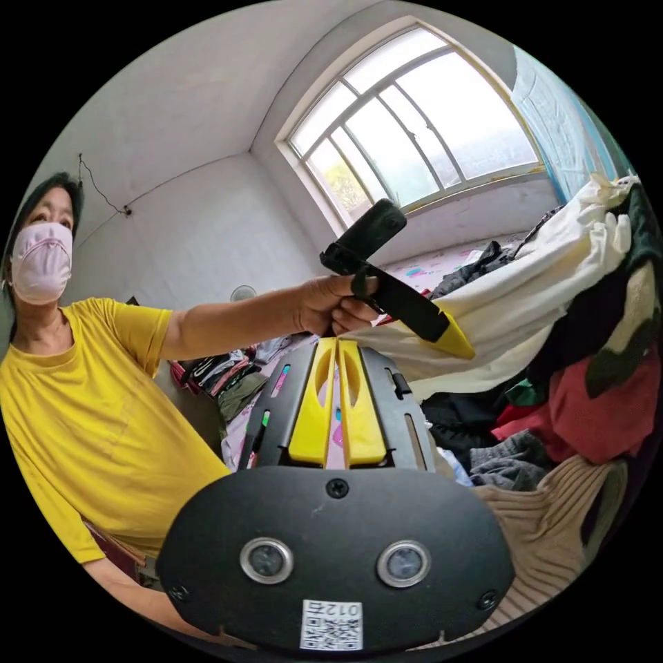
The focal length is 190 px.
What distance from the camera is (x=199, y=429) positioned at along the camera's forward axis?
1.90m

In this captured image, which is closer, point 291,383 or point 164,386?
point 291,383

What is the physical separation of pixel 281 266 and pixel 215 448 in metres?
2.54

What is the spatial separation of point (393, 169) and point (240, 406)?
2.38 meters

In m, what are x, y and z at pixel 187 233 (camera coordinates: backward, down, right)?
(-1.697, -1.212, -1.698)

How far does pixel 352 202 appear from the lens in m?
2.02

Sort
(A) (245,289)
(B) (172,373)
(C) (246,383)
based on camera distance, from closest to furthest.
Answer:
(C) (246,383), (A) (245,289), (B) (172,373)

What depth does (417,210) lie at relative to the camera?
4.698 feet

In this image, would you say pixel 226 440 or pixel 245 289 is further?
pixel 245 289

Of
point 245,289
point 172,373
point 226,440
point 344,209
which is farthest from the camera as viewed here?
point 344,209

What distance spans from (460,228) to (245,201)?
252.8cm

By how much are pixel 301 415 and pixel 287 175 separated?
2998mm

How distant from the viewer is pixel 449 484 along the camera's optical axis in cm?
4.2

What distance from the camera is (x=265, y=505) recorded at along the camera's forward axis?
0.04 meters

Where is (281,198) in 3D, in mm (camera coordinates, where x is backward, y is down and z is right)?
(-2323, -1999, -739)

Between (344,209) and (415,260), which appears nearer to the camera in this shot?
(415,260)

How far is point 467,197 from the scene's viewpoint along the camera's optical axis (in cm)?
105.9

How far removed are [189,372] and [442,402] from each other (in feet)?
4.52

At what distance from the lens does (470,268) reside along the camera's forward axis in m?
0.56

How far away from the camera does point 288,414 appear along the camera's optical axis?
0.07 meters

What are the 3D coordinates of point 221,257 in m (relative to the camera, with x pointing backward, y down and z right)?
(-1.978, -0.957, -1.327)

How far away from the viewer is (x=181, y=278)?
1734mm

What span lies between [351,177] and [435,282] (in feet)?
5.60
